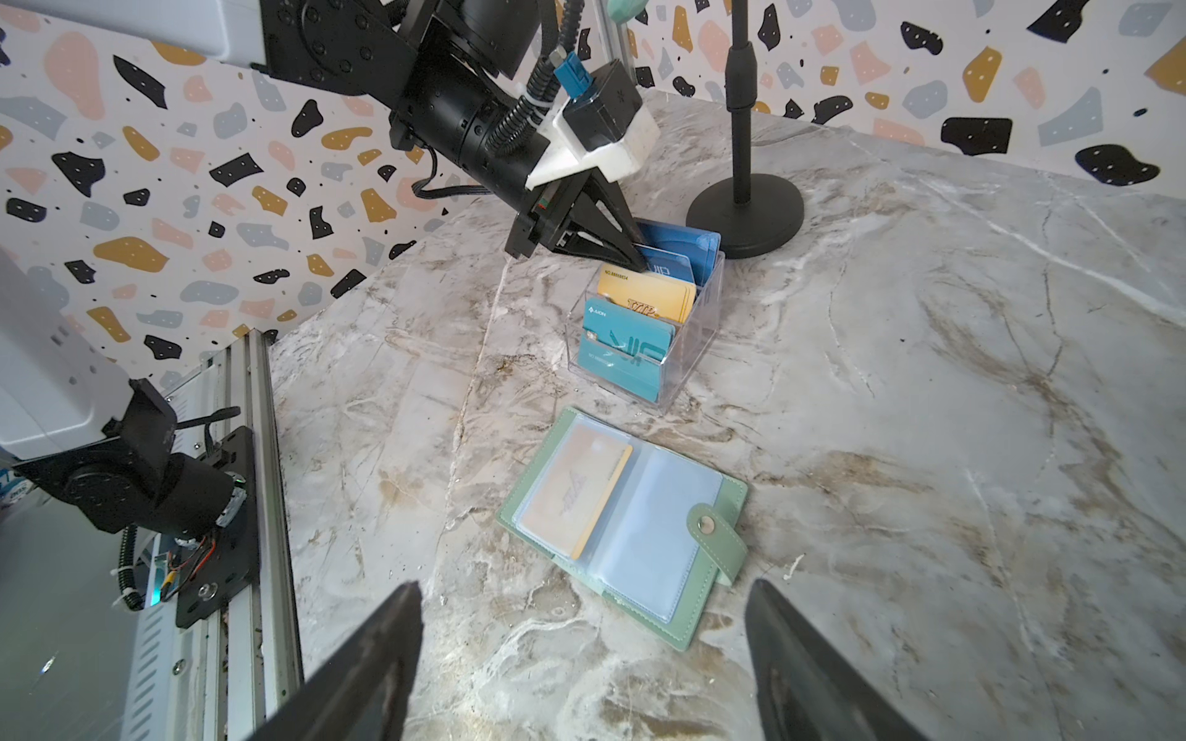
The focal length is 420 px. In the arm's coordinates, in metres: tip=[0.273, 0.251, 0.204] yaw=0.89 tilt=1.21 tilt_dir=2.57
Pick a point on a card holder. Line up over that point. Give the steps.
Card holder: at (655, 533)
Going straight down, the gripper lands at: (678, 692)
Error right in the image ≈ -0.001 m
Error up in the image ≈ 0.079 m
Image right, in the arm's axes = (cos(yaw), sin(yaw)) = (cos(0.89), sin(0.89)) = (0.629, 0.777)
Image up, in the arm's axes = (-sin(yaw), cos(yaw)) = (-0.777, 0.629)
Move = error right × image right + error up × image up = -0.001 × (0.629, 0.777) + 0.079 × (-0.777, 0.629) = (-0.062, 0.049) m
Goal = tip + move = (0.273, 0.251) + (-0.062, 0.049) = (0.211, 0.300) m
Length of the move = √((-0.062)² + 0.049²) = 0.079 m
Lined up before moving (within 0.02 m)? 0.079 ≥ 0.02, so no
